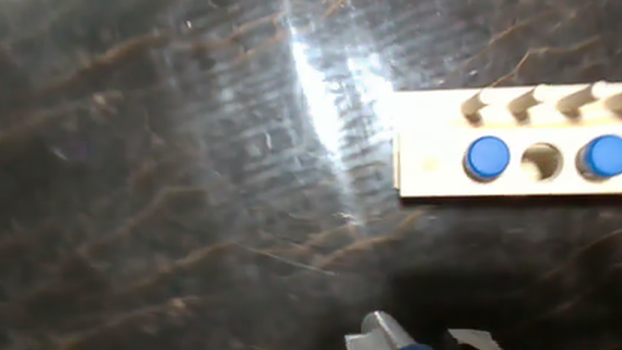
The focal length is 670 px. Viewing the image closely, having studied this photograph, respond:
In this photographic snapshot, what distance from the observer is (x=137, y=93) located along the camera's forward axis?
18.06 inches

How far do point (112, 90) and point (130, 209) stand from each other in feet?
0.27

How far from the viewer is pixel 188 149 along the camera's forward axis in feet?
1.50

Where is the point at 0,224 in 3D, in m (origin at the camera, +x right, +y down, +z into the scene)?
(-0.216, 0.034, 0.467)

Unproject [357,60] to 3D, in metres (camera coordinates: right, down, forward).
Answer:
(0.030, -0.076, 0.448)

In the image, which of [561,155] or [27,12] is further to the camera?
[27,12]

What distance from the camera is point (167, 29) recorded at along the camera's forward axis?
0.46 metres

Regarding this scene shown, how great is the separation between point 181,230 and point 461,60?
21.8 centimetres

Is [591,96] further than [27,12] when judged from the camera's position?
No

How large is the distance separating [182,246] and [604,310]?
28.0 cm

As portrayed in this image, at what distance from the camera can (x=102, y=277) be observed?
1.518 feet

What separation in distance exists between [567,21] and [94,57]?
31.2cm

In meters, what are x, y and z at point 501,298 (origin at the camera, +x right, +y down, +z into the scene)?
(0.125, 0.081, 0.442)

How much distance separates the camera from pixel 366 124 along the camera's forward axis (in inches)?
17.64

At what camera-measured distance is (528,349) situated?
44.1cm

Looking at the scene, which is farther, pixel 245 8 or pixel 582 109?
pixel 245 8

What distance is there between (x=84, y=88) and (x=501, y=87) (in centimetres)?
27.9

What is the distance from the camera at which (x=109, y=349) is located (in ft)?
1.52

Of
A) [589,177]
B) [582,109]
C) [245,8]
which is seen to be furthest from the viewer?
[245,8]

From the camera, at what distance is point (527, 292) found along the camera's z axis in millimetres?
441

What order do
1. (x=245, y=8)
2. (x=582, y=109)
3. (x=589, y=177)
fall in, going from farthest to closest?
(x=245, y=8) > (x=582, y=109) > (x=589, y=177)

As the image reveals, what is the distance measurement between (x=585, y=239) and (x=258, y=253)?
0.698 ft

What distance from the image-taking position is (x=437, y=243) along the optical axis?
0.45 metres
